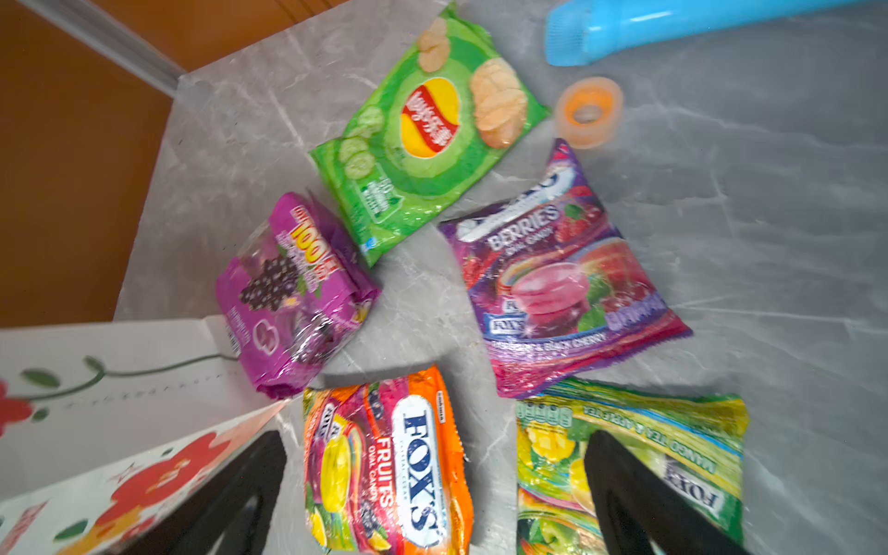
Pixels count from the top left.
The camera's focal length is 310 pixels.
Which is horizontally closer to the right edge of the image, the blue cylinder @ [590, 27] or the purple packet @ [297, 292]?
Options: the purple packet | the blue cylinder
Answer:
the blue cylinder
Shove the blue cylinder @ [590, 27] toward the purple packet @ [297, 292]: does it go right or left in this picture?
Options: left | right
Answer:
left
